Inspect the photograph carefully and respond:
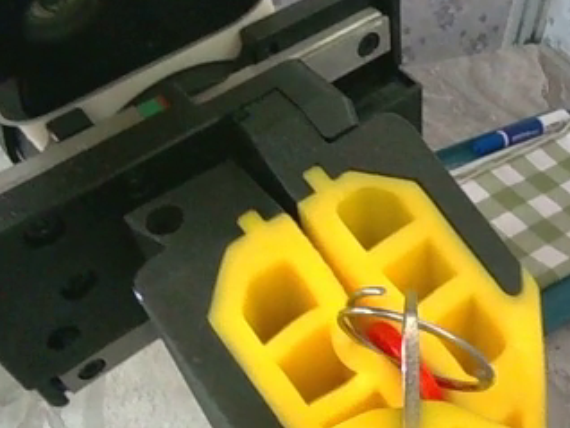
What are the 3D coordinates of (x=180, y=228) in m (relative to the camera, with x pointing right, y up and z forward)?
(-0.016, -0.002, 0.115)

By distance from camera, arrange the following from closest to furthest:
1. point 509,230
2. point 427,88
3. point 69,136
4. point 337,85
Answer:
point 69,136 → point 337,85 → point 509,230 → point 427,88

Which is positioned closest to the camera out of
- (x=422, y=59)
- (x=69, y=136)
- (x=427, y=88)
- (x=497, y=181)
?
(x=69, y=136)

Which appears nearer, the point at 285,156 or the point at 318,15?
the point at 285,156

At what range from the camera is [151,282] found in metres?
0.11

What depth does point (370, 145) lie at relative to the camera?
0.12 meters

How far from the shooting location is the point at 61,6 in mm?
93

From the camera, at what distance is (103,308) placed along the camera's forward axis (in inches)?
5.51

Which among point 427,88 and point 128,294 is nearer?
point 128,294

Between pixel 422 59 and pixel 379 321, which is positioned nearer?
pixel 379 321

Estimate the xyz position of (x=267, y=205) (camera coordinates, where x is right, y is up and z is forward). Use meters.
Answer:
(-0.002, 0.002, 0.116)

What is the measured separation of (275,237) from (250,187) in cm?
1.1

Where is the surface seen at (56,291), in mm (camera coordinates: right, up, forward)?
(-39, -13, 129)

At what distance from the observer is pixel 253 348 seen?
105 mm

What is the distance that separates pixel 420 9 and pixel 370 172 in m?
0.79

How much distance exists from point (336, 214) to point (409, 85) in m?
0.06

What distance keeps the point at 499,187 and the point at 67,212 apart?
592 millimetres

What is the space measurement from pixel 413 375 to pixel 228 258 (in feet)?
0.12

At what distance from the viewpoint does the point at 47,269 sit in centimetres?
12.4

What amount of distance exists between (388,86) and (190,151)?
0.06 metres

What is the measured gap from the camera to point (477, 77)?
2.674ft

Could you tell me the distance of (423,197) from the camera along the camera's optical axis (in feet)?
0.38

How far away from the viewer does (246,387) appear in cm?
10.3
